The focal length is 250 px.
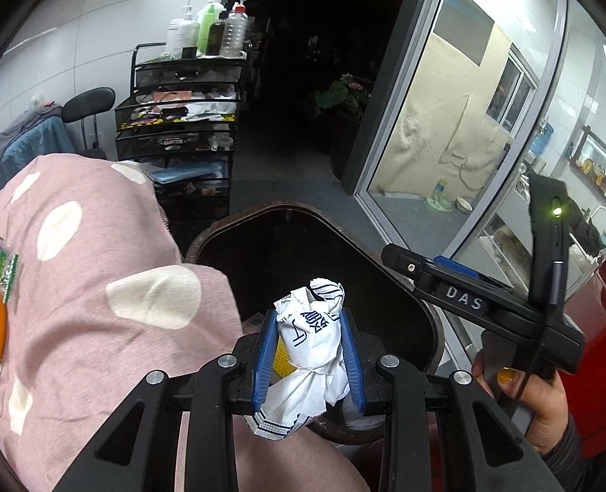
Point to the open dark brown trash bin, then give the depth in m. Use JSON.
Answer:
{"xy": [245, 221], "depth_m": 0.315}

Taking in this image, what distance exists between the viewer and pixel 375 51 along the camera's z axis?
180.7cm

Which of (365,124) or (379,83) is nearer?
(379,83)

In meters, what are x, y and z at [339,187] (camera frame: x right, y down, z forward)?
(0.267, -0.434, 1.773)

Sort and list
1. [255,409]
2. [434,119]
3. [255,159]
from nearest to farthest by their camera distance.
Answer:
[255,409] → [434,119] → [255,159]

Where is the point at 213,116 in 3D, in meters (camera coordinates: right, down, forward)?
(-0.224, -0.326, 0.522)

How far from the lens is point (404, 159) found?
1.520m

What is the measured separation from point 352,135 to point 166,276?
6.062ft

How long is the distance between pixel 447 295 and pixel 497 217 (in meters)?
1.018

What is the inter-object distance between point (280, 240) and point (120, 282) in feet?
0.885

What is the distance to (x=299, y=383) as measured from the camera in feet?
0.323

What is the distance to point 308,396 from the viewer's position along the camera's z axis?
94 mm

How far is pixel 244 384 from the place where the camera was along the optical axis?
0.225ft

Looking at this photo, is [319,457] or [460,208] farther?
[460,208]

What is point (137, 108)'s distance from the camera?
0.473m

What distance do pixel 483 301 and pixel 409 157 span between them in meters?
1.698

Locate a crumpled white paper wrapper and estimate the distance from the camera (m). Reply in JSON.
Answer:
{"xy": [312, 337], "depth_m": 0.105}

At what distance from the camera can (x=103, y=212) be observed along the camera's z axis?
18.7 cm

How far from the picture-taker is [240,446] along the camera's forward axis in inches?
3.96
